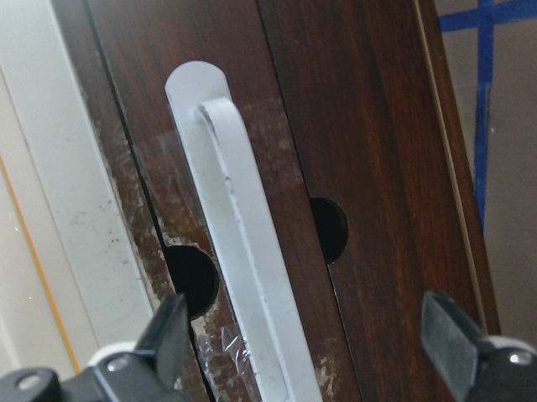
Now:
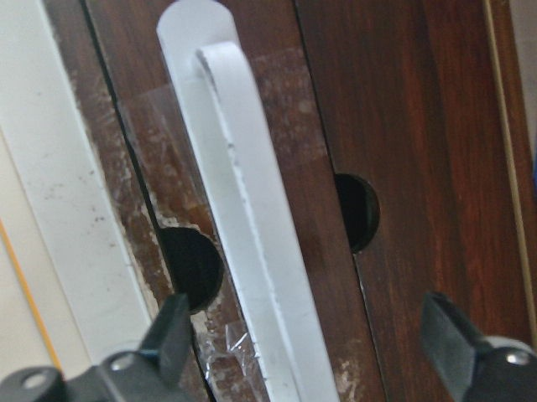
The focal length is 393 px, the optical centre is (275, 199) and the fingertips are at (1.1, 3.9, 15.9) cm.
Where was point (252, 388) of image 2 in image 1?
[245, 382]
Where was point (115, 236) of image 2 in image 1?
[128, 254]
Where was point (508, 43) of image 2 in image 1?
[446, 88]
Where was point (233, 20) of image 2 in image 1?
[225, 78]
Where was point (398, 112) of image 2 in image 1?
[360, 146]
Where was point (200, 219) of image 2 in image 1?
[199, 238]
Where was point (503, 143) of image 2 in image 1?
[447, 169]
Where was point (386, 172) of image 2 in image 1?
[352, 196]
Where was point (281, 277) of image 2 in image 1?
[269, 282]
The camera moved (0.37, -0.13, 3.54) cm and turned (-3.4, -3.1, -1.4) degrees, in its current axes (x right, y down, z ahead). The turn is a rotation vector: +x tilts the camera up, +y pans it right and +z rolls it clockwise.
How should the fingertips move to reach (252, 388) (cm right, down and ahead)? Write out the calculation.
Match in image 1: (245, 382)
Lens distortion: small
Without the rotation = (245, 382) rotated by (3.4, 3.1, 1.4) degrees = (263, 353)
Parallax in y = 353 - 388 = -35 px
Pixels from centre = 353 - 199 = 154 px
Depth = (focal length · move down - pixels from centre · move ahead) / parallax = (393 · (-0.13) - 154 · 3.54) / (-35) = (-51.09 - 545.16) / (-35) = -596.25 / (-35) = 17.0 cm
Right of the camera = (x - centre x) · depth / focal length = (252 - 275) · 17.0 / 393 = -1.0 cm
Down from the camera = (y - centre y) · depth / focal length = (388 - 199) · 17.0 / 393 = 8.2 cm
Offset = (right, down, depth) - fingertips = (-1.0, 8.2, 17.0) - (1.1, 3.9, 15.9) = (-2.1, 4.3, 1.1) cm
Between the fingers? no
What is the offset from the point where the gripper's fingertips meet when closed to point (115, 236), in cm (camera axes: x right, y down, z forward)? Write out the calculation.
Match in image 1: (128, 254)
Lens distortion: small
Without the rotation = (128, 254) rotated by (3.4, 3.1, 1.4) degrees = (152, 226)
Parallax in x = 152 - 115 = 37 px
Pixels from centre = 152 - 275 = -123 px
Depth = (focal length · move right - pixels from centre · move ahead) / parallax = (393 · 0.37 - (-123) · 3.54) / 37 = (145.41 - (-435.42)) / 37 = 580.83 / 37 = 15.7 cm
Right of the camera = (x - centre x) · depth / focal length = (115 - 275) · 15.7 / 393 = -6.4 cm
Down from the camera = (y - centre y) · depth / focal length = (236 - 199) · 15.7 / 393 = 1.5 cm
Offset = (right, down, depth) - fingertips = (-6.4, 1.5, 15.7) - (1.1, 3.9, 15.9) = (-7.5, -2.4, -0.2) cm
Between the fingers? no
